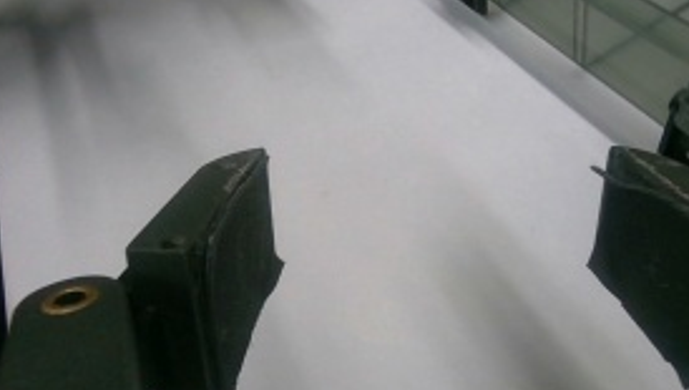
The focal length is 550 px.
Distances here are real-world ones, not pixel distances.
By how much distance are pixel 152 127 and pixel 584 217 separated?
0.180 metres

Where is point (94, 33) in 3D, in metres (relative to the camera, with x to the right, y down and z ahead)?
(-0.134, -0.087, 0.308)

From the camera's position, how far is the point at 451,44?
21.3 cm

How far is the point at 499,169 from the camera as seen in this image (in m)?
0.172

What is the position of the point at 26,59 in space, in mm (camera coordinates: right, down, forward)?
(-173, -74, 315)

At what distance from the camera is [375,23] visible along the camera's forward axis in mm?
235

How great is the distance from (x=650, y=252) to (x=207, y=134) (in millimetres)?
181

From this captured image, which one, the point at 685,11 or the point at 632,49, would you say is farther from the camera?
the point at 685,11

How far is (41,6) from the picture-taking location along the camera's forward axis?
1.138 feet

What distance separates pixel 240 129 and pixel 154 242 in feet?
0.506

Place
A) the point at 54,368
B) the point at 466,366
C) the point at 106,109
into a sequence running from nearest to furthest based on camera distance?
1. the point at 54,368
2. the point at 466,366
3. the point at 106,109

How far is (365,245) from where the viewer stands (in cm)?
17.2

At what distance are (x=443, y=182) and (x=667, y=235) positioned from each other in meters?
0.100

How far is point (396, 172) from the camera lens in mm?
185

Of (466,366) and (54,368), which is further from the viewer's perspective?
(466,366)

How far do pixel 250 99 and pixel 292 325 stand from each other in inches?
4.21

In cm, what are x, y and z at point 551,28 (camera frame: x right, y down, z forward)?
(7.3, -5.8, 18.6)

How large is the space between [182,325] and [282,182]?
0.128 m

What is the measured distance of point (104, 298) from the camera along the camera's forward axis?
7.2 centimetres

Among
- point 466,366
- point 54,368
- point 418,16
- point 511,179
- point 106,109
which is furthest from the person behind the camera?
point 106,109

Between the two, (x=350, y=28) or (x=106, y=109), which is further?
(x=106, y=109)

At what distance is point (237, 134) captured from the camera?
0.222m

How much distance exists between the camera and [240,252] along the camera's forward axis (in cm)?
8.7
